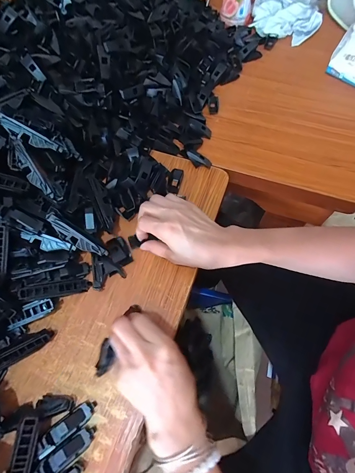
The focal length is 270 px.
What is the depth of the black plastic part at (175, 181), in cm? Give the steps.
Edges: (178, 168), (170, 193)
Physical size ≈ 3.8 cm
Size in pixels = sqrt((178 - 170)^2 + (193 - 168)^2) = 26 px
Depth = focal length * physical size / size in pixels = 270 * 3.8 / 26 = 39.5 cm
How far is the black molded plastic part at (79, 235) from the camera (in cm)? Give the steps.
Edges: (46, 215), (105, 255)
Physical size ≈ 8.6 cm
Size in pixels = sqrt((105 - 46)^2 + (255 - 215)^2) = 71 px
Depth = focal length * physical size / size in pixels = 270 * 8.6 / 71 = 32.7 cm
